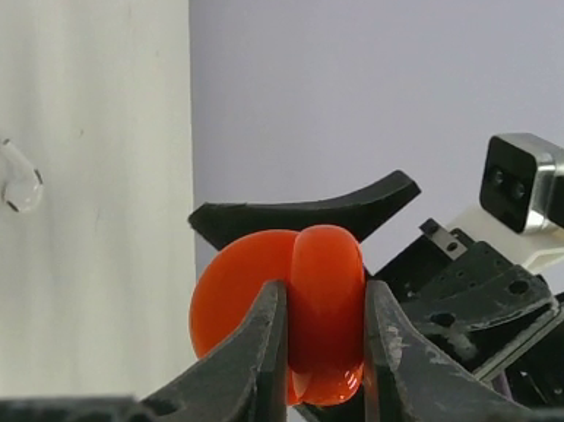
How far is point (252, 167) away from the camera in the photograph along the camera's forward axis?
81.2 centimetres

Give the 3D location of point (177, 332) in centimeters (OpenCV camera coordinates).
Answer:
(-11.1, 13.0, 62.4)

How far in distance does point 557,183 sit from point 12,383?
0.859 ft

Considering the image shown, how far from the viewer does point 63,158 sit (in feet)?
1.076

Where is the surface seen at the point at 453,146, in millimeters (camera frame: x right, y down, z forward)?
(247, -93, 803)

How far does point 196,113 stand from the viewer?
31.89 inches

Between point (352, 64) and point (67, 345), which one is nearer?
point (67, 345)

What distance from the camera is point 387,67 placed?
801mm

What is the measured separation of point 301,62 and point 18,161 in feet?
1.951

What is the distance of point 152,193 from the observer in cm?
53.3

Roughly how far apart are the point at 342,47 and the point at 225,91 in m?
0.175

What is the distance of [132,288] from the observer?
1.508 ft

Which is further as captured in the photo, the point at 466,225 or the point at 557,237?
the point at 466,225

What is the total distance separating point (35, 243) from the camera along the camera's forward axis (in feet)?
0.956

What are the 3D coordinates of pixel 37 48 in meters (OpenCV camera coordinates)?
(-0.122, -0.081, 0.297)

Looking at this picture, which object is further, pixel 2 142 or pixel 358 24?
pixel 358 24

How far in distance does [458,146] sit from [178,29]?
0.410 metres

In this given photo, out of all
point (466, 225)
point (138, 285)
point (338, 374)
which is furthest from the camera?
point (138, 285)

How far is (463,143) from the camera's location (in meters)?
0.803

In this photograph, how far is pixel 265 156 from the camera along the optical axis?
81.1 cm

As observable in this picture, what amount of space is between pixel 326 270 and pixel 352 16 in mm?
726

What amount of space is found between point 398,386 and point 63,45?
308 millimetres

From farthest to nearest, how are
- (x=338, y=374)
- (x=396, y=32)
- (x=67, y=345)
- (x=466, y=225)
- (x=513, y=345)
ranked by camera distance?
(x=396, y=32)
(x=67, y=345)
(x=466, y=225)
(x=513, y=345)
(x=338, y=374)
